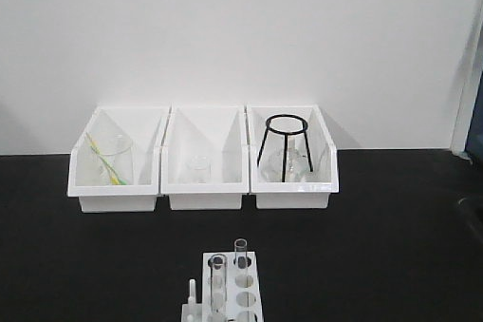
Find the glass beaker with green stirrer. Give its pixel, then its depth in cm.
(116, 155), 100.3 cm
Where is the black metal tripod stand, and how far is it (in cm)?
(303, 130), 99.6 cm
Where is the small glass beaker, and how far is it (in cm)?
(197, 167), 96.6 cm
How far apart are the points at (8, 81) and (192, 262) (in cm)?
55.5
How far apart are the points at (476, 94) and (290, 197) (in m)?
0.48
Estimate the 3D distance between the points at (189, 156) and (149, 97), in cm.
15.6
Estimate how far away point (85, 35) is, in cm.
93.1
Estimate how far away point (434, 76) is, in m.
1.00
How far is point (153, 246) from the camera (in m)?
0.77
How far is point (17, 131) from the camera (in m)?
1.02
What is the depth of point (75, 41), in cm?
93.7
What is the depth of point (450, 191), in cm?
91.4
